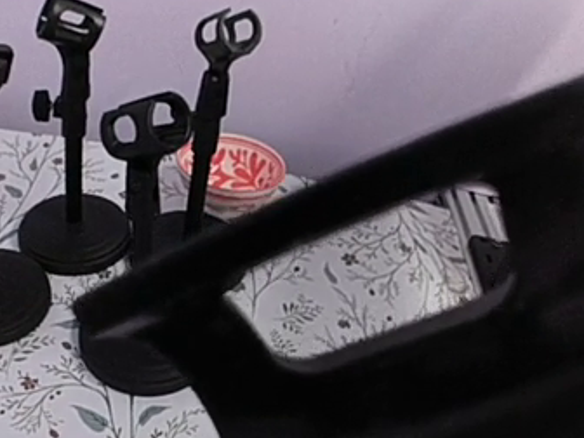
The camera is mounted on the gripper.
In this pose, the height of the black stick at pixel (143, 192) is 6.7 inches.
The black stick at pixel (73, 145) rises 4.4 inches from the table.
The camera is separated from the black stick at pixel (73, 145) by 18.4 inches.
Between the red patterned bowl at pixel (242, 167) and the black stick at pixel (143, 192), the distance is 11.5 inches.
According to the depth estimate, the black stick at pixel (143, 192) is 14.4 inches from the camera.
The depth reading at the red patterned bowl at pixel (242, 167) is 25.4 inches.
